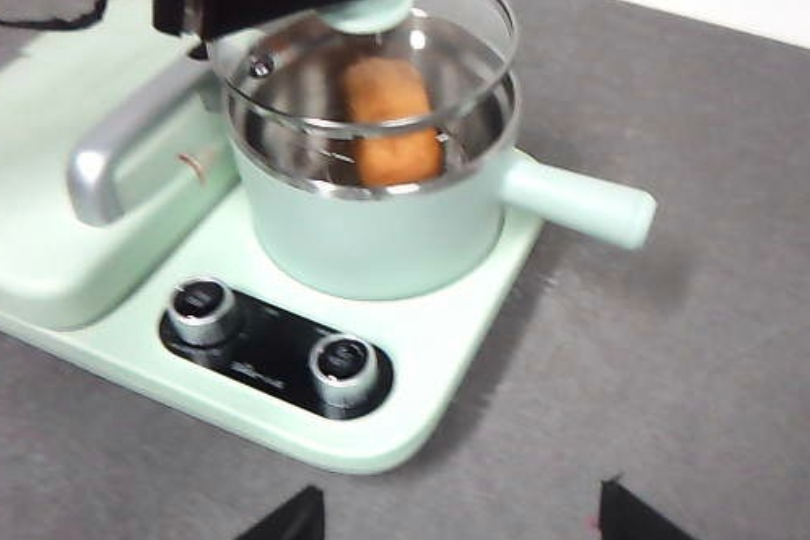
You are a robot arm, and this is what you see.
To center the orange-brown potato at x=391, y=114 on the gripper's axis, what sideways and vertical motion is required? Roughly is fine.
4 centimetres to the left / 4 centimetres up

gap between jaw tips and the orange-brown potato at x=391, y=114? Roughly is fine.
30 centimetres

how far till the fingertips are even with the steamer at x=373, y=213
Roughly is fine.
25 centimetres

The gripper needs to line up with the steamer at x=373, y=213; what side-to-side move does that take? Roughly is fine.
4 centimetres to the left

